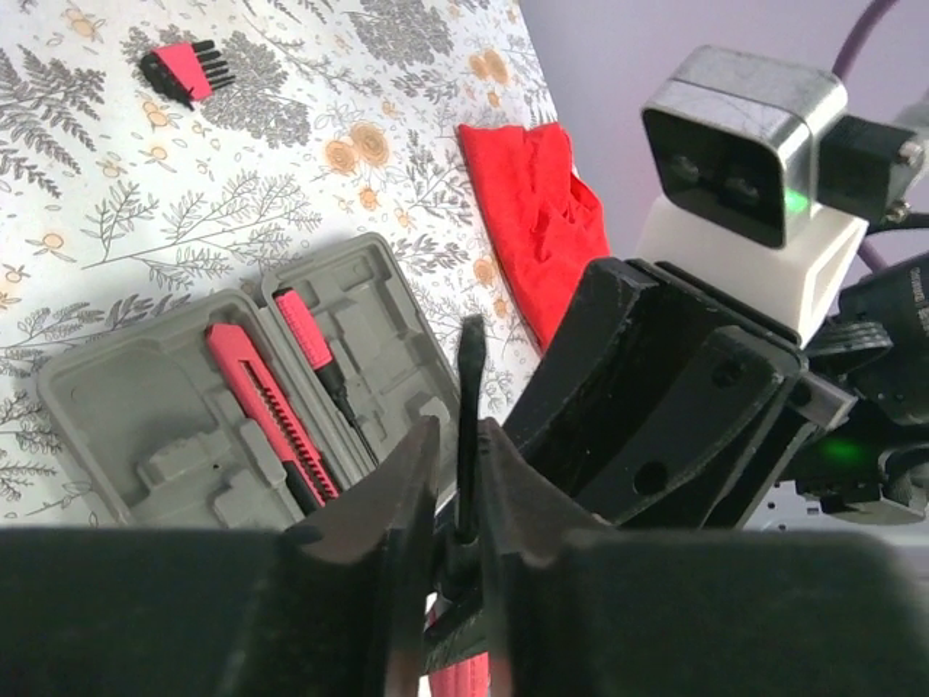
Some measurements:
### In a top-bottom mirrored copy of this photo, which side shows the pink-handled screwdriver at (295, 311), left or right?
Left.

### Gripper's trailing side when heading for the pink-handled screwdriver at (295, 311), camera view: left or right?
Right.

